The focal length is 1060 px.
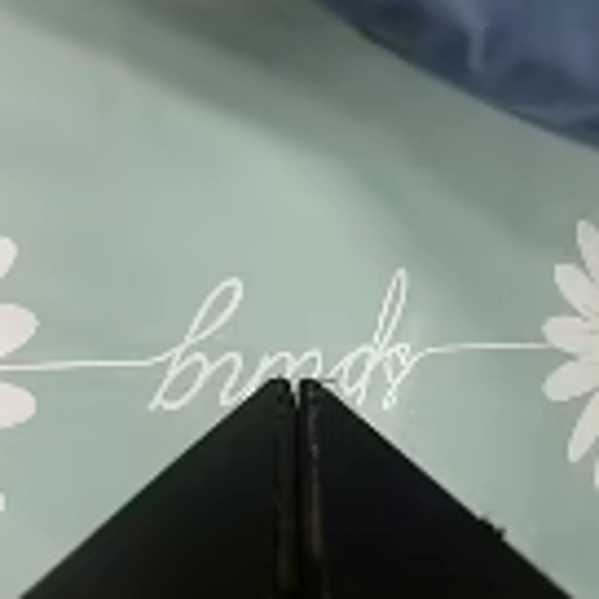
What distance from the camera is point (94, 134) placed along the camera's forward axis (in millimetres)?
279

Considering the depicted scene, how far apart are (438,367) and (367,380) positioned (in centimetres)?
3.1

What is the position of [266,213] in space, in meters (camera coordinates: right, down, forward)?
(-0.010, -0.025, 0.312)

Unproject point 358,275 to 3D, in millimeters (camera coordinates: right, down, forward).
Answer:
(19, -8, 334)

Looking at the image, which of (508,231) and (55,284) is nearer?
(55,284)

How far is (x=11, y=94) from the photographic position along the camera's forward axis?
0.871ft

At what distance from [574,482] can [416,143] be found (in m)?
0.147

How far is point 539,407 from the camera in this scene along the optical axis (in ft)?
1.265

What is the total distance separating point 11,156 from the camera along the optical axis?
266 millimetres

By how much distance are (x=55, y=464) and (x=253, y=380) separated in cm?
6.3

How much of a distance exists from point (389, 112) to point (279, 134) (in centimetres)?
4.4

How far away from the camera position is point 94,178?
280 mm

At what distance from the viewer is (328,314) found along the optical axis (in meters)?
0.327

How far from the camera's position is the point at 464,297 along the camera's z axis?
361 mm

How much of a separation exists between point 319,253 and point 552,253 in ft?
0.350

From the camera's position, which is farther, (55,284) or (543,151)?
(543,151)

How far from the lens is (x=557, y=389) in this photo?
1.281ft

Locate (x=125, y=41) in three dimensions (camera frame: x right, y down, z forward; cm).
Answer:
(-4.7, -6.9, 28.3)

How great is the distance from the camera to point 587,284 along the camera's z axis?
0.399 metres

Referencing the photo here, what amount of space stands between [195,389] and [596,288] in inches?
6.94

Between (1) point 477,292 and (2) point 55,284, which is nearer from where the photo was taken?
(2) point 55,284
